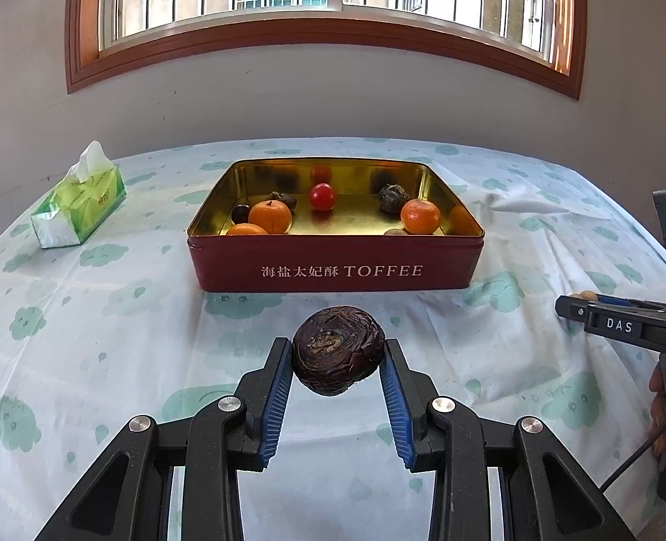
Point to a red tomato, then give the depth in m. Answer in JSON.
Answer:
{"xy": [322, 195], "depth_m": 0.323}

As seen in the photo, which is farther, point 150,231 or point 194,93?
point 194,93

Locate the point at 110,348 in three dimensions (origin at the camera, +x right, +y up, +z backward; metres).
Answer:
(-0.164, -0.058, -0.176)

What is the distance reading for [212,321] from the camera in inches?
8.13

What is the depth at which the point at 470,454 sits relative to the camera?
0.188 feet

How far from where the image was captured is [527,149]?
0.728m

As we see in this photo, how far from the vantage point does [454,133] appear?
2.306ft

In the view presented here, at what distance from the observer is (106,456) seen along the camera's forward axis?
0.161 ft

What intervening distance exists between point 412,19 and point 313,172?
0.649 meters

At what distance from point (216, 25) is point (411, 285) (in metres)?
0.712

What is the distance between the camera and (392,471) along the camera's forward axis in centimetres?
12.9

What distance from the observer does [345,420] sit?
15.3cm

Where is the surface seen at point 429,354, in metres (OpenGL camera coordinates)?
(0.064, -0.056, -0.189)

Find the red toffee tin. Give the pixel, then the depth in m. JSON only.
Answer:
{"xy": [338, 271], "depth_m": 0.224}

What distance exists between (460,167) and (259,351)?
48.8 centimetres

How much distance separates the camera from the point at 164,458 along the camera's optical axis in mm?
63

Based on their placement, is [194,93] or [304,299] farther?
[194,93]

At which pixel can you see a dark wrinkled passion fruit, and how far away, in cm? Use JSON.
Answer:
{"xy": [337, 351], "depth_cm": 10.8}

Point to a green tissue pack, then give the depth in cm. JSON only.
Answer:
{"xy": [79, 202], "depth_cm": 27.0}

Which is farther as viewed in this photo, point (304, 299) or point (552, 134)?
point (552, 134)

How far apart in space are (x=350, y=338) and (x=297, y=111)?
2.240 feet
